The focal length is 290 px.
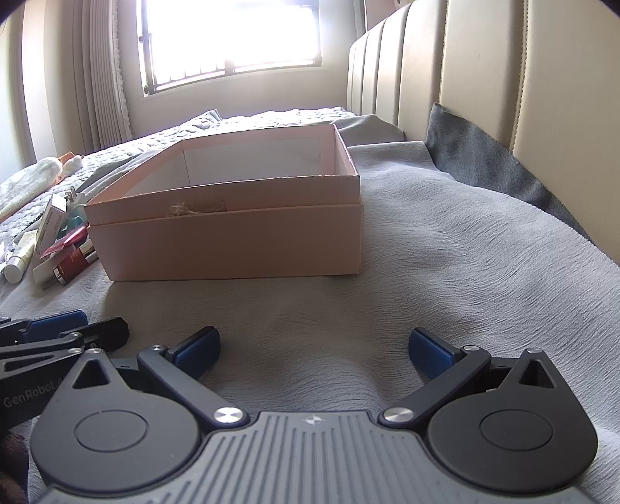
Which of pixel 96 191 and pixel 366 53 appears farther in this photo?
pixel 366 53

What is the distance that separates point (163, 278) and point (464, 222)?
0.785ft

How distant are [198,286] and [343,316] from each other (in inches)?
3.93

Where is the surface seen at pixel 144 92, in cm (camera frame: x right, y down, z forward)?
(-132.9, -133.8, 168.4)

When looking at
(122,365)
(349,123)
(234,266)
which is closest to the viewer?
(122,365)

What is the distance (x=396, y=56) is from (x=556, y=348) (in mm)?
626

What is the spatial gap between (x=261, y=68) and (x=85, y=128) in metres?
1.526

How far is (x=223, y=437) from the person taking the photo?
49 millimetres

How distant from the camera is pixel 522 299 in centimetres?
14.0

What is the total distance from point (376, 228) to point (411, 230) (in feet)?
0.095

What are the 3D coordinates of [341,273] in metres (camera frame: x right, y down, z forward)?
(0.018, 0.007, 0.189)

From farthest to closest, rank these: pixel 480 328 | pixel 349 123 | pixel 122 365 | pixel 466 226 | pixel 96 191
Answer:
pixel 349 123 > pixel 96 191 > pixel 466 226 > pixel 480 328 > pixel 122 365

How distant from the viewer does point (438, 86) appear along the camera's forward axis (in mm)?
351

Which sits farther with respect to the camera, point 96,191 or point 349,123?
point 349,123

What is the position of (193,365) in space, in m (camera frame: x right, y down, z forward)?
(-0.046, 0.039, 0.098)

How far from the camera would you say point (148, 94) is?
1728mm

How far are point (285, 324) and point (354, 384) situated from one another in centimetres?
5.3

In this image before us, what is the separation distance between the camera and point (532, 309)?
0.132 m

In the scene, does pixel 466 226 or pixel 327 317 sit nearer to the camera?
pixel 327 317

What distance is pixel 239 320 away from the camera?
15.9 centimetres

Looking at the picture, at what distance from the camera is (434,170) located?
0.358 m

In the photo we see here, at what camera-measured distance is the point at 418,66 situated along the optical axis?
1.305ft

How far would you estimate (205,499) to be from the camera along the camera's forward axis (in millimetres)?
33
